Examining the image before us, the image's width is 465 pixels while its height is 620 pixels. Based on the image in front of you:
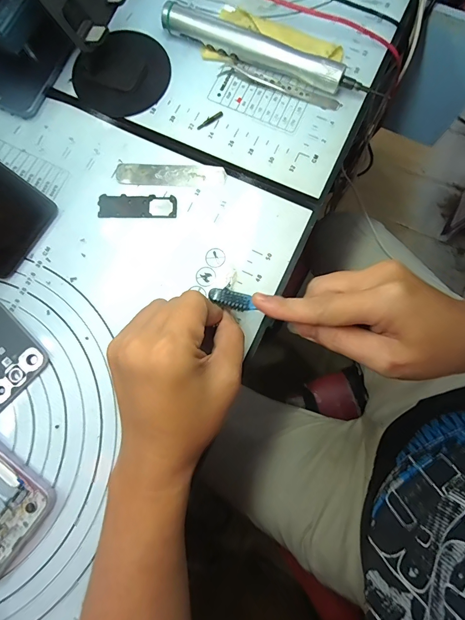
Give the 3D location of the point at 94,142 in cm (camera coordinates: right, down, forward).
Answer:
(-12.5, -15.2, 30.6)

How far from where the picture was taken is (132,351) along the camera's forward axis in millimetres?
198

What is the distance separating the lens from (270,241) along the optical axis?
0.950ft

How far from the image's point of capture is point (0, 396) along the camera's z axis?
10.78 inches

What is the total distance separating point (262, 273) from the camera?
28.5 centimetres

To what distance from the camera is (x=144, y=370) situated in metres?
0.195

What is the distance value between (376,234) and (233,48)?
342mm

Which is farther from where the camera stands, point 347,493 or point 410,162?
point 410,162

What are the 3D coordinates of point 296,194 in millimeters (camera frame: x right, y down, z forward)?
(56, -100, 292)

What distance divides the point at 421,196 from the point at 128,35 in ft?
3.287

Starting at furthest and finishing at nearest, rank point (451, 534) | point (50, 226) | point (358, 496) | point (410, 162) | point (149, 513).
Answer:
point (410, 162) > point (358, 496) > point (50, 226) > point (451, 534) > point (149, 513)

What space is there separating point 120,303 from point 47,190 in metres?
0.123

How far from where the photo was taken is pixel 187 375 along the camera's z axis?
0.651 feet

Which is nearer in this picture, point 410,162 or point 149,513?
point 149,513

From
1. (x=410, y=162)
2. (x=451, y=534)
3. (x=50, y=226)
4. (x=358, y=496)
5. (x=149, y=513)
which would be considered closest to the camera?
(x=149, y=513)

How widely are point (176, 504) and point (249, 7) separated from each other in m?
0.428

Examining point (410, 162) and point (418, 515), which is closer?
point (418, 515)

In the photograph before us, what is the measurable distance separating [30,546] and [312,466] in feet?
1.074

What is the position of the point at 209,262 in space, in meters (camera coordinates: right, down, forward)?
(-0.019, -0.040, 0.288)

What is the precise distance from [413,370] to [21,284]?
307 millimetres

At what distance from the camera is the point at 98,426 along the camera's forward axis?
0.272 m

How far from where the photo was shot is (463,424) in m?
0.337

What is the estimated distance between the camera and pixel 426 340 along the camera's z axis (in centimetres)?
21.3
